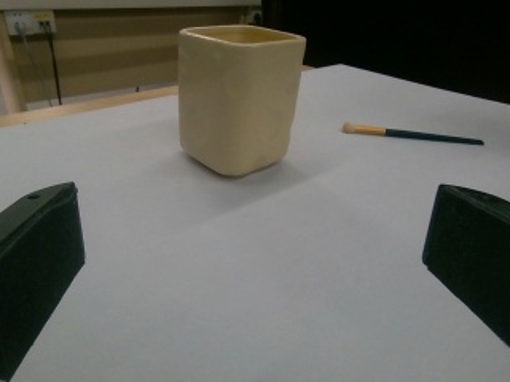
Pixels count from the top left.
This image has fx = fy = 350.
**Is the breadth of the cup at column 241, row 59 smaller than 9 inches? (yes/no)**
yes

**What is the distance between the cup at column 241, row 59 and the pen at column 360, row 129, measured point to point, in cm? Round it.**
Going straight from the cup at column 241, row 59 to the pen at column 360, row 129 covers 22 centimetres.

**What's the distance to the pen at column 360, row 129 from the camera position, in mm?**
The estimated depth of the pen at column 360, row 129 from the camera is 401 millimetres.

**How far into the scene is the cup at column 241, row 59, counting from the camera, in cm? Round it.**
In this image, the depth of the cup at column 241, row 59 is roughly 24 centimetres.

